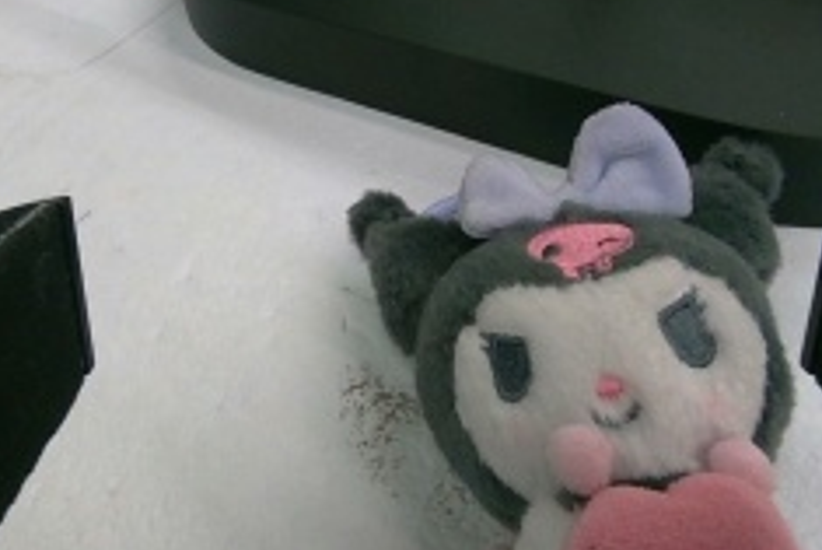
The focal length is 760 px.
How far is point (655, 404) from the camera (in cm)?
11.3
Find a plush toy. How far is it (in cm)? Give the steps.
Location: (571, 292)
Opposite edges: (416, 377), (783, 355)
Size in pixels = √((783 - 416)² + (377 - 355)²) = 368 px
True size ≈ 6.0 cm
Distance from the camera = focal length · true size / size in pixels = 760 · 6.0 / 368 = 12.4 cm
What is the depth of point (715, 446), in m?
0.111
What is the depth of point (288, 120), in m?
0.243
